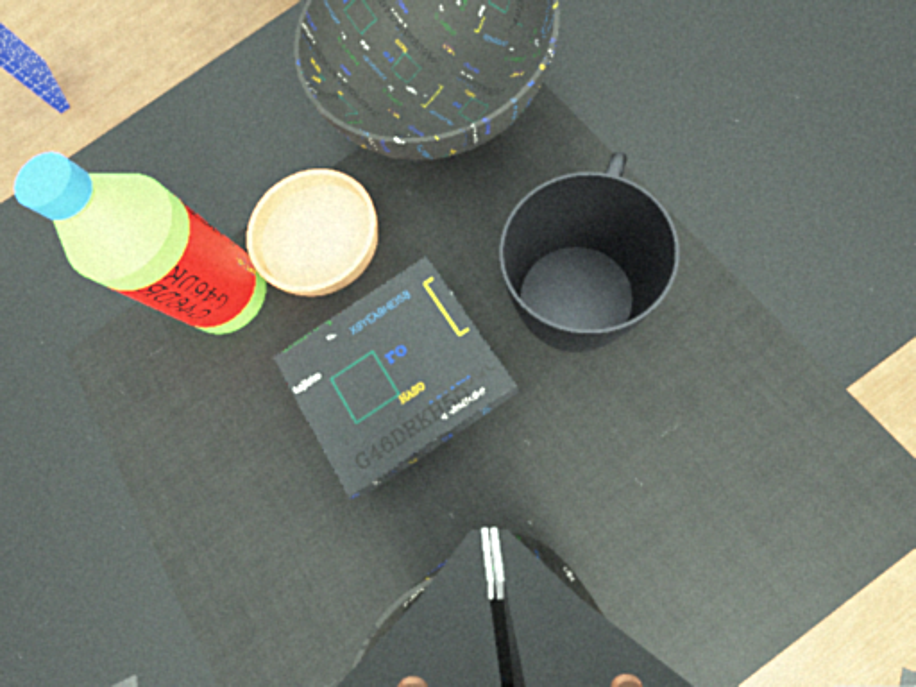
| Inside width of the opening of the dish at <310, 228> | 3.6 in |
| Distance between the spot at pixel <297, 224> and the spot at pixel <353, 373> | 5.5 in |
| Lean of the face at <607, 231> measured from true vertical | 8° |
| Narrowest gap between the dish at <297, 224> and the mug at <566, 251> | 4.2 in |
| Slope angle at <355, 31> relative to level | 52° |
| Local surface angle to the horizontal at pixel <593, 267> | 0° |
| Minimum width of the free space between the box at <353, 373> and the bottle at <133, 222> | 2.0 in |
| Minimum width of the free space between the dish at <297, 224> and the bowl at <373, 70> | 1.1 in |
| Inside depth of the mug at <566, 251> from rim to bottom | 3.1 in |
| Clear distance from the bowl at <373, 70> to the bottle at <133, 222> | 4.1 in |
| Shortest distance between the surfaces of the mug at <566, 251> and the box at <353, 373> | 1.0 in |
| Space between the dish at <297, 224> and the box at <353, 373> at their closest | 1.1 in |
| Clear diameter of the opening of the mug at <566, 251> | 3.7 in |
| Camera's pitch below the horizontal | 73° |
